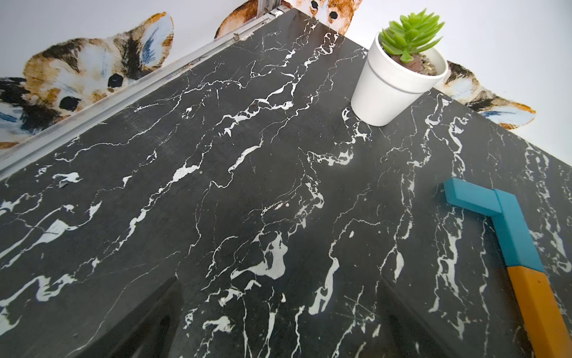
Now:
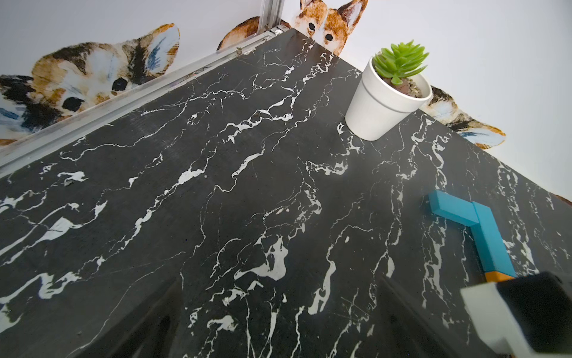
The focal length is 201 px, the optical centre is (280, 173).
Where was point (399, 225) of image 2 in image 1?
[410, 217]
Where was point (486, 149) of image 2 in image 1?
[512, 129]
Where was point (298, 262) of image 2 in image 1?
[299, 260]
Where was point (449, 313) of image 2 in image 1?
[465, 312]
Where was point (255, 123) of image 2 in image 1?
[253, 113]
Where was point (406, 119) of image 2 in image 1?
[419, 101]
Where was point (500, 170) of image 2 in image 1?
[528, 152]
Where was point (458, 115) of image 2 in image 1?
[479, 92]
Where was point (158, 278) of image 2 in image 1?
[153, 279]
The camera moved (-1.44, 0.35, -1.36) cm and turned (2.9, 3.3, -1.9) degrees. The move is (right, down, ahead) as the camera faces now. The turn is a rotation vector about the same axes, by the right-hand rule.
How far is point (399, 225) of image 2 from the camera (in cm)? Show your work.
Same point in image 1: (410, 217)
Lens distortion: small
With the camera's turn undone = (410, 217) rotated by (-2.9, -3.3, 1.9) degrees = (394, 230)
Parallax in x = 394 - 399 = -5 px, too small to triangulate
Estimated depth ~ 25.4 cm
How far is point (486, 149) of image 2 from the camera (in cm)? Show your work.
Same point in image 1: (512, 129)
Lens distortion: small
With the camera's turn undone = (512, 129) rotated by (-2.9, -3.3, 1.9) degrees = (486, 149)
Parallax in x = 486 - 486 = 0 px, too small to triangulate
Estimated depth ~ 41.0 cm
